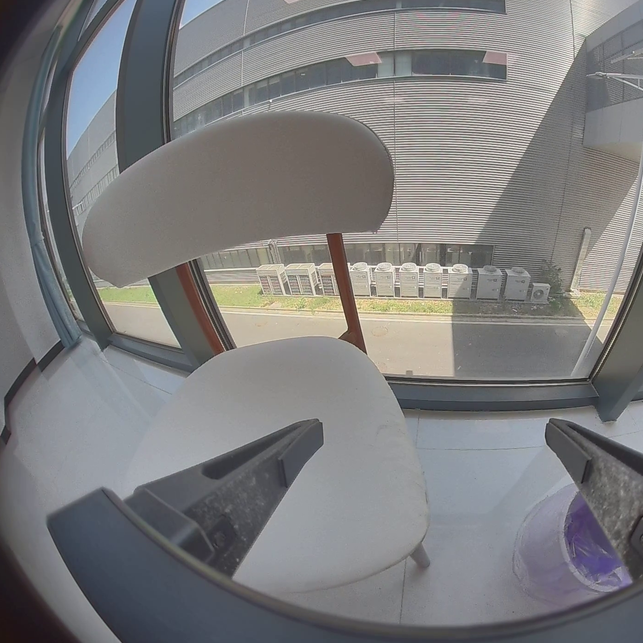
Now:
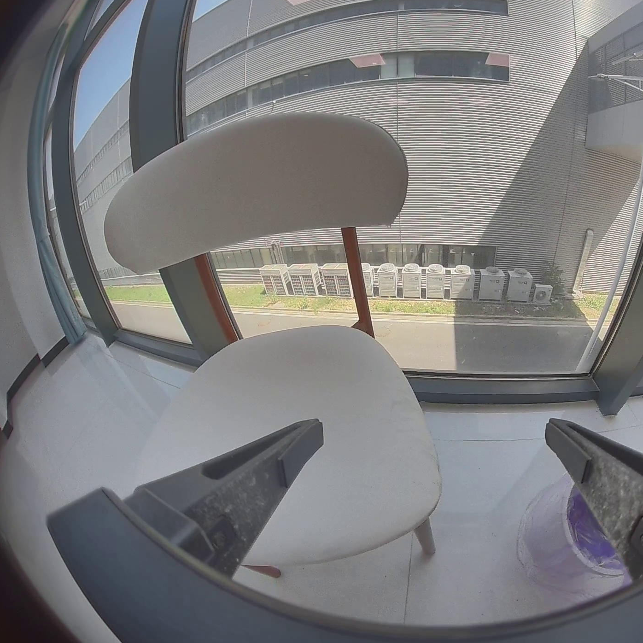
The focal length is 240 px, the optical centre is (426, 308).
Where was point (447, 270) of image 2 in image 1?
[444, 269]
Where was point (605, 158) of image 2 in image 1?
[605, 157]
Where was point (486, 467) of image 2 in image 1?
[483, 476]
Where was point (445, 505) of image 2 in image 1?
[441, 518]
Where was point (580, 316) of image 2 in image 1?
[577, 315]
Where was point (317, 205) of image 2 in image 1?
[301, 210]
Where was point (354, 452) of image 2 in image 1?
[340, 476]
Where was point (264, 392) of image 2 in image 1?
[248, 408]
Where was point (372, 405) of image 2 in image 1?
[359, 424]
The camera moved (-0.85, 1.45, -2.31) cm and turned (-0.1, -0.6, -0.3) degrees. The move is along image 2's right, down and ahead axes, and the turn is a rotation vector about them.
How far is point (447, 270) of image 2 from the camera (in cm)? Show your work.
In image 1: (444, 269)
Lens distortion: small
With the camera's turn undone = (444, 269) rotated by (0.1, 0.6, 0.3) degrees = (447, 269)
Parallax in y = 269 - 270 = -1 px, too small to triangulate
Estimated depth: about 64.5 cm
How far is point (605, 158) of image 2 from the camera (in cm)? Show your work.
In image 1: (605, 157)
Lens distortion: too large to triangulate
Estimated depth: about 44.6 cm
